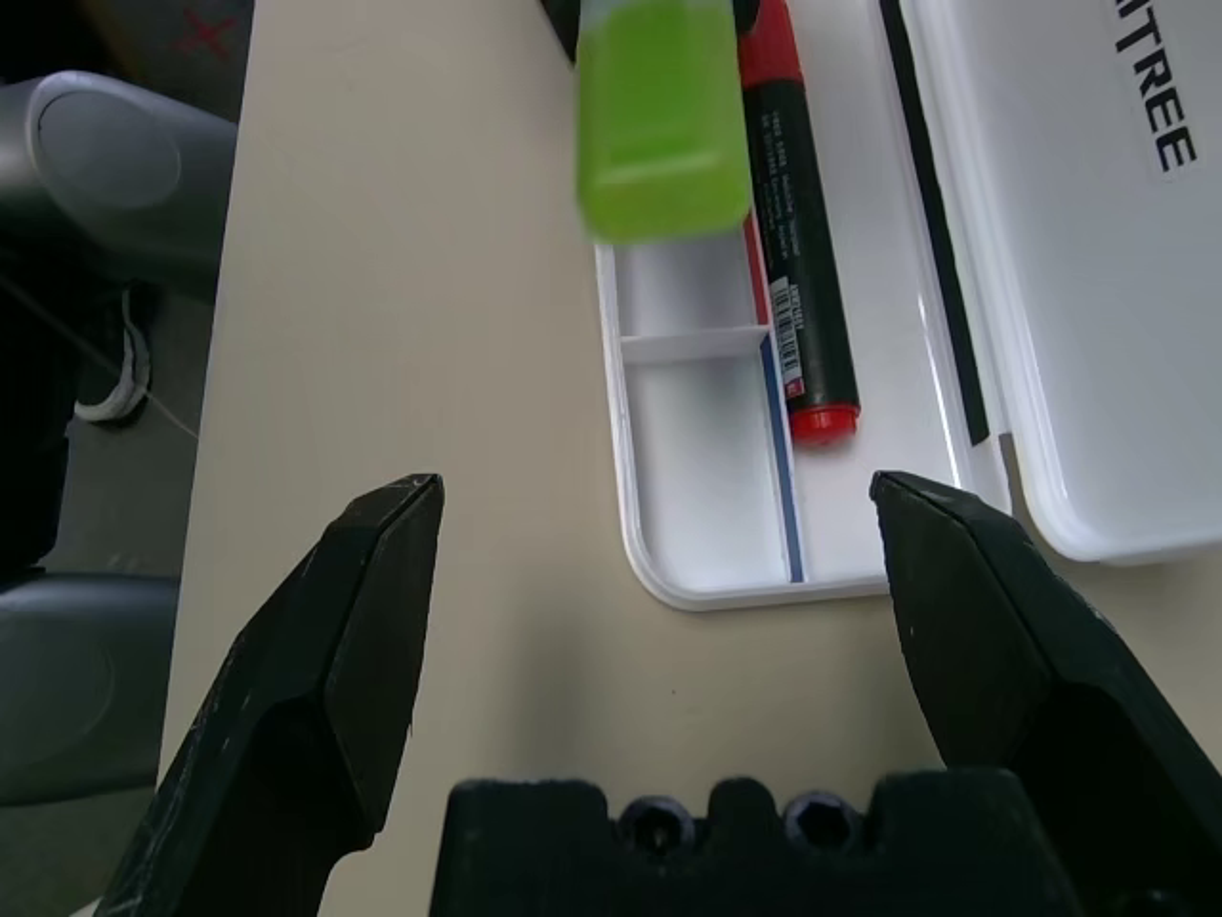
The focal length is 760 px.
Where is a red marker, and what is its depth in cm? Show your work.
Location: (793, 230)
Opposite edges: (760, 229), (826, 218)
Size in the image = √((826 - 760)² + (229 - 218)²) = 67 px
True size ≈ 1.6 cm
Depth = focal length × true size / size in the image = 760 × 1.6 / 67 = 18.1 cm
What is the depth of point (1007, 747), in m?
0.08
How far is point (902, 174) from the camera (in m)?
0.20
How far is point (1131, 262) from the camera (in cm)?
14.4
